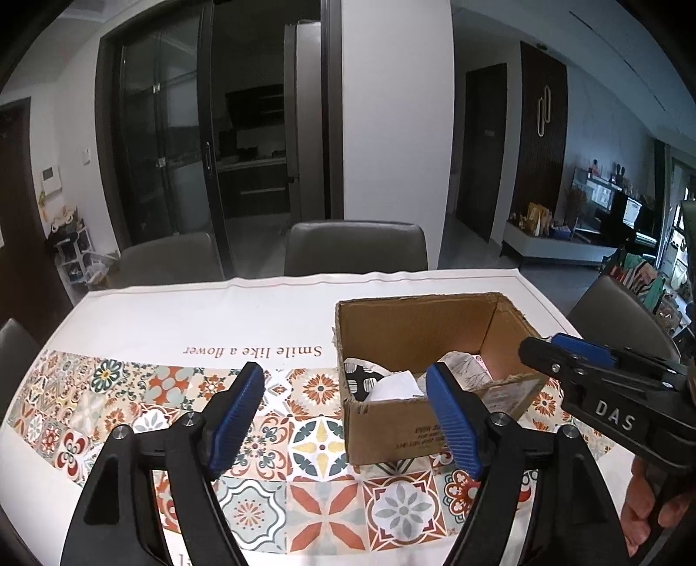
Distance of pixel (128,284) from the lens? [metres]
~0.634 metres.

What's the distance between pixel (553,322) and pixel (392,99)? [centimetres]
~120.5 centimetres.

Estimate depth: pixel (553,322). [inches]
~19.3 inches.

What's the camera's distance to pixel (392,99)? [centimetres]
~104.9 centimetres.

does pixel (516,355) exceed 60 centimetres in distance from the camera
No.

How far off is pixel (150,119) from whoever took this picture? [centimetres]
~101.5 centimetres.

